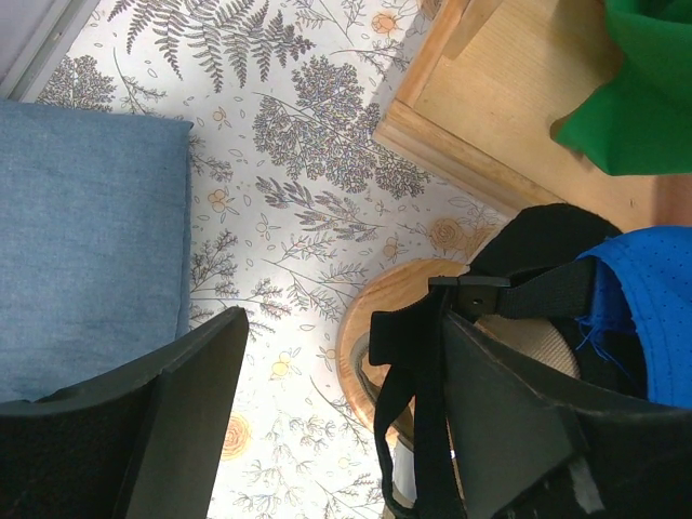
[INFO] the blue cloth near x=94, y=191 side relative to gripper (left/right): left
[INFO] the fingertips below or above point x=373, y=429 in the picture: above
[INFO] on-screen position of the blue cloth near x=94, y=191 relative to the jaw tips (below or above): above
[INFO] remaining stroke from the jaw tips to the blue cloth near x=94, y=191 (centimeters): 14.2
